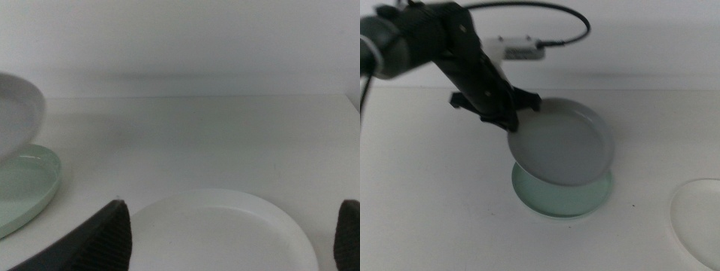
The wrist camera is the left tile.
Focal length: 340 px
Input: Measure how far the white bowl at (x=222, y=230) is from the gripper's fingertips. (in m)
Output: roughly 0.219m
